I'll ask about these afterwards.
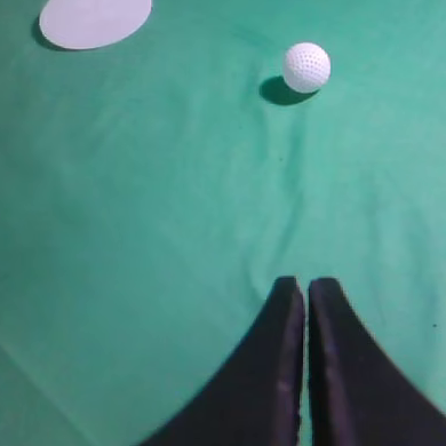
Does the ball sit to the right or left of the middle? right
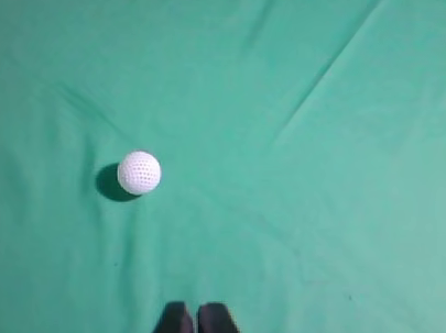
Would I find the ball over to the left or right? left
